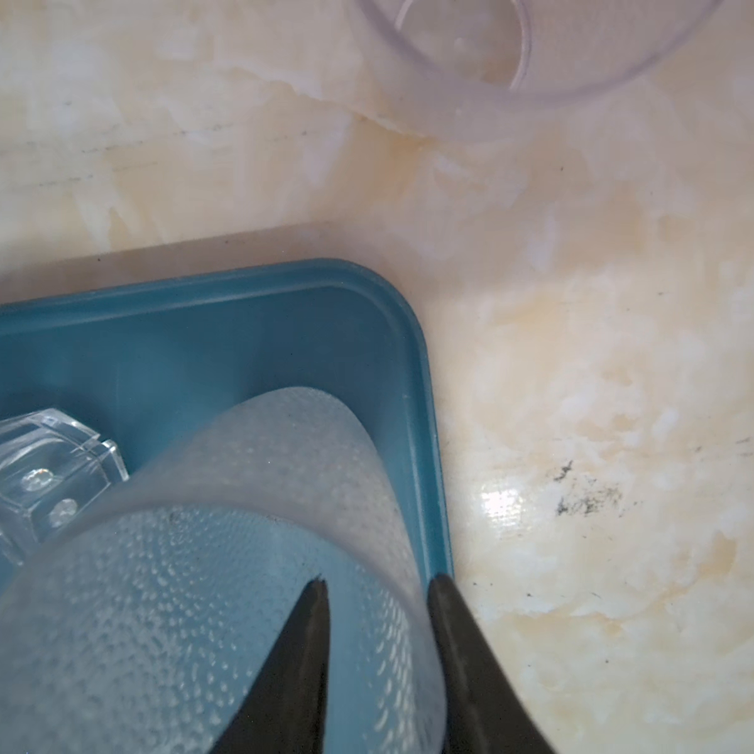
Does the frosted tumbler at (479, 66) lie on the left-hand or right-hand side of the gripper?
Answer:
The answer is right.
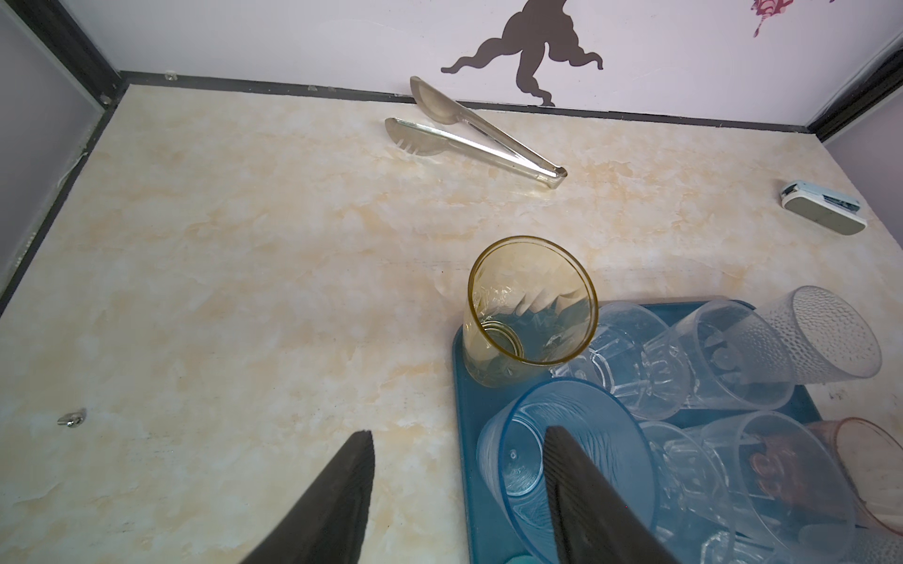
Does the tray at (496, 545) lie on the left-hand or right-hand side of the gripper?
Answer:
The answer is right.
